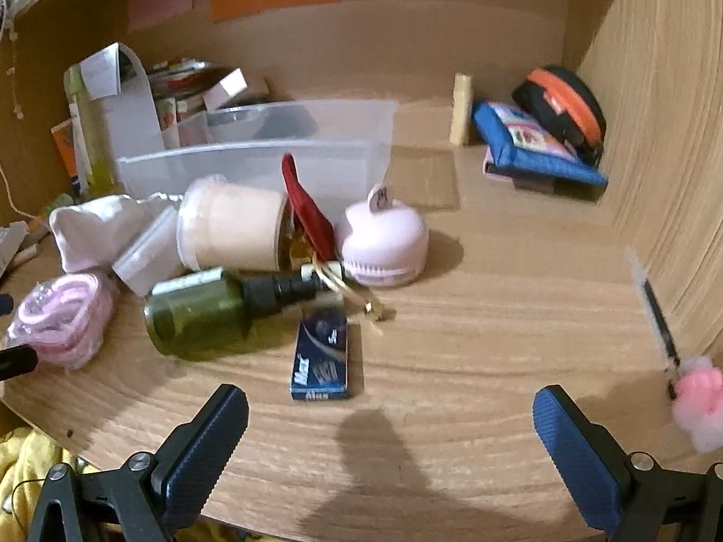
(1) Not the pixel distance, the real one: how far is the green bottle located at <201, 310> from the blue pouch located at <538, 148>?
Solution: approx. 0.320 m
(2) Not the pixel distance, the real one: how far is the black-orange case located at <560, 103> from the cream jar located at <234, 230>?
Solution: approx. 0.326 m
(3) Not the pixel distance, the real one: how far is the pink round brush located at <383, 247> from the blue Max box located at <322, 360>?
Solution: approx. 0.075 m
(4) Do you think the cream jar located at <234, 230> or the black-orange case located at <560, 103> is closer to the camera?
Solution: the cream jar
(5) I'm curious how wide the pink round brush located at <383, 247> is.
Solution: approx. 0.062 m
